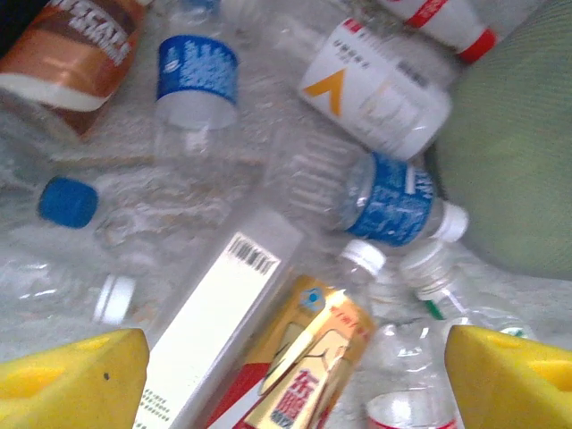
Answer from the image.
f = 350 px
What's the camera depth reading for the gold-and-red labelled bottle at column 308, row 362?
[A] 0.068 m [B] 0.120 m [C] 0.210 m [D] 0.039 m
C
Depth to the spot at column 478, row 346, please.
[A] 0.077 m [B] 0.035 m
A
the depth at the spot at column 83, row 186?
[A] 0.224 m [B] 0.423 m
A
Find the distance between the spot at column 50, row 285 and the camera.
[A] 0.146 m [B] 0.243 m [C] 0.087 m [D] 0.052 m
B
